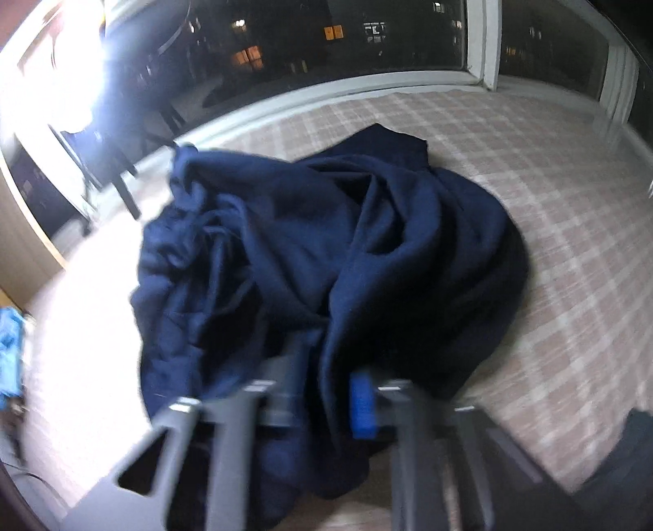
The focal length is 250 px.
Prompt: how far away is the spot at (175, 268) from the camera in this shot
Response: 158 mm

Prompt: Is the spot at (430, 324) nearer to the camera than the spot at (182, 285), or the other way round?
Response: the spot at (430, 324)

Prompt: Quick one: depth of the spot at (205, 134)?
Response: 346 mm

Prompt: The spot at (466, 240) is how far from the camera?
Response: 128 mm

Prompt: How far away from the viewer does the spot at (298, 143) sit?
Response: 304 mm

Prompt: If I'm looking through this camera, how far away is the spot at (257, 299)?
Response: 145 mm

